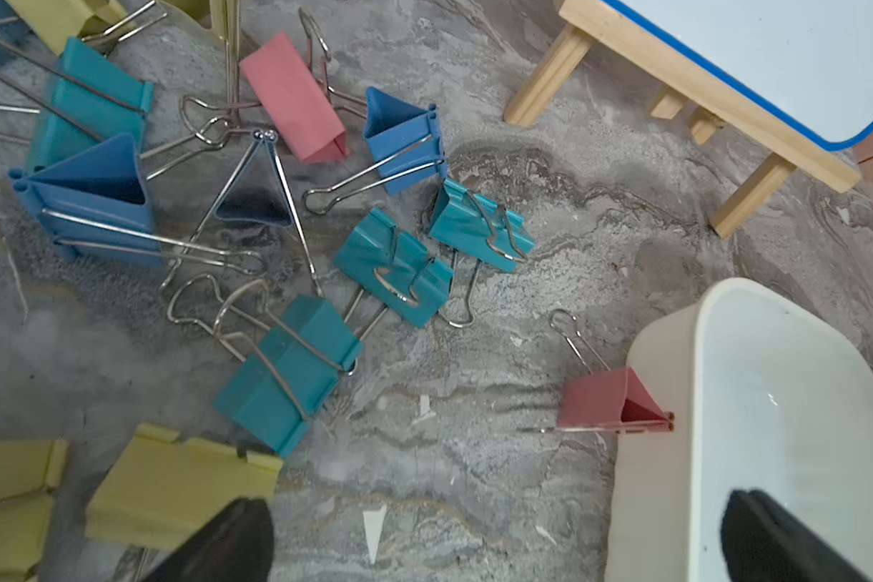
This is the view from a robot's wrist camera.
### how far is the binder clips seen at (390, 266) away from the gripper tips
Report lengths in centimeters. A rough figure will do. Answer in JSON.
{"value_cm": 13}

